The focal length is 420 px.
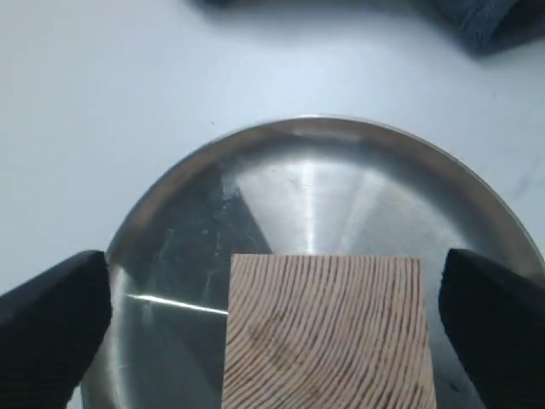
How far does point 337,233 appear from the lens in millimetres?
256

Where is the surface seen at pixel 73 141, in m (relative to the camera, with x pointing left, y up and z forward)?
(0.149, 0.033, 0.319)

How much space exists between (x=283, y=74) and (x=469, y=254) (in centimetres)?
23.1

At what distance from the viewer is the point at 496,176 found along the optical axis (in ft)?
0.860

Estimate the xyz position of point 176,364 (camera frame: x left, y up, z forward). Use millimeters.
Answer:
(53, -100, 238)

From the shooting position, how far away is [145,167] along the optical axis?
0.301m

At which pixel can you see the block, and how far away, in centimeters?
[328, 333], 16.3 centimeters

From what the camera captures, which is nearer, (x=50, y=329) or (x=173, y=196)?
(x=50, y=329)

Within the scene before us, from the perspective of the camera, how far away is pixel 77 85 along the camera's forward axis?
1.116 ft

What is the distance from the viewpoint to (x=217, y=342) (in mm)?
239

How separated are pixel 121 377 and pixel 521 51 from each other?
331mm

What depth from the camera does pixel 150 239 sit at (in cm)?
26.6

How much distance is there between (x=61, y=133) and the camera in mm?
324

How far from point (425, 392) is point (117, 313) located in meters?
0.174

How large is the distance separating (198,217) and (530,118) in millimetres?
224

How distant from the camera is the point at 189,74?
328 millimetres

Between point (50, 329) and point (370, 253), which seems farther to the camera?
point (370, 253)

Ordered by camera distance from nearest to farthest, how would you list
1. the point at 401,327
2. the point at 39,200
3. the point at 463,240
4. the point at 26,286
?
the point at 26,286
the point at 401,327
the point at 463,240
the point at 39,200
